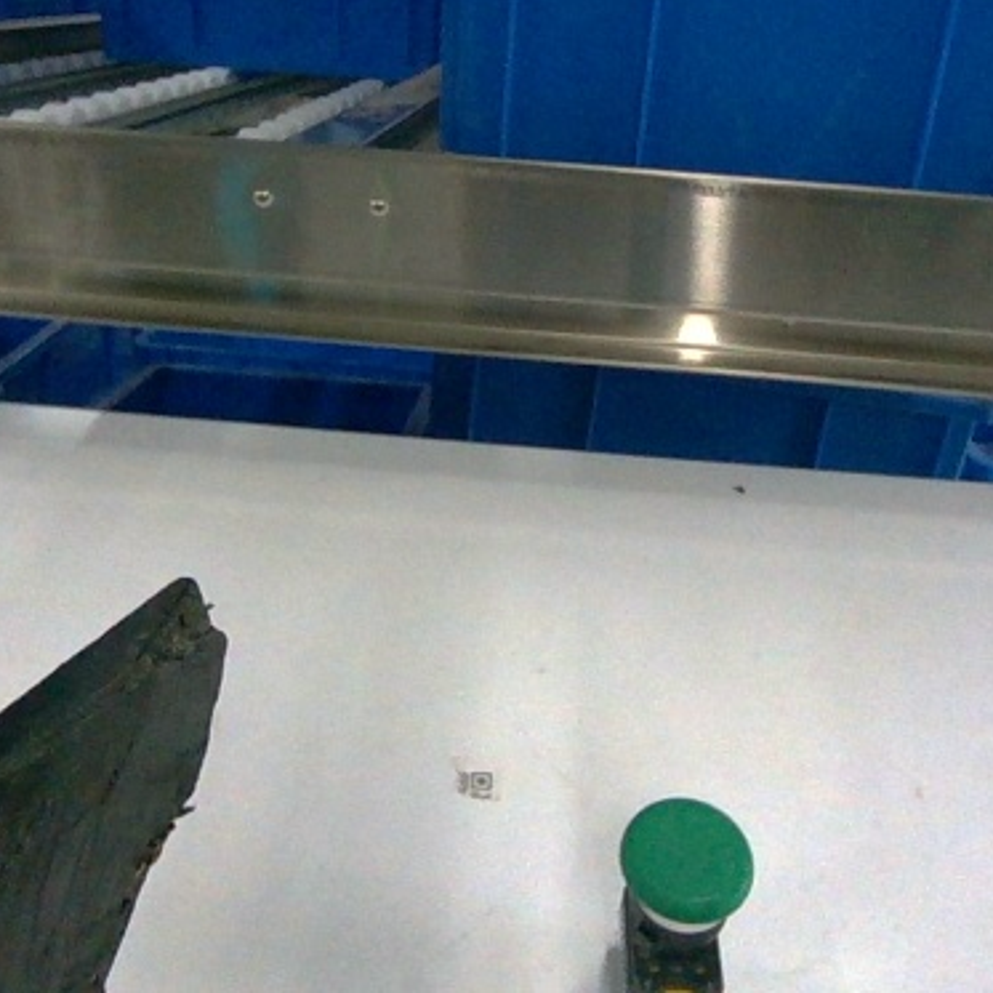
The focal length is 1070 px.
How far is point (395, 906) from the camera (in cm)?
36.4
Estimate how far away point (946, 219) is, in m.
0.439
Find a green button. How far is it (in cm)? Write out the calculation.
Pixel: (685, 853)
Edges: (621, 862), (752, 862)
Span in the image = 752 - 621 = 131 px
Actual span: about 3.7 cm
Depth = focal length * actual span / span in the image = 1070 * 3.7 / 131 = 30.2 cm
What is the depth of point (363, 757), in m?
0.416
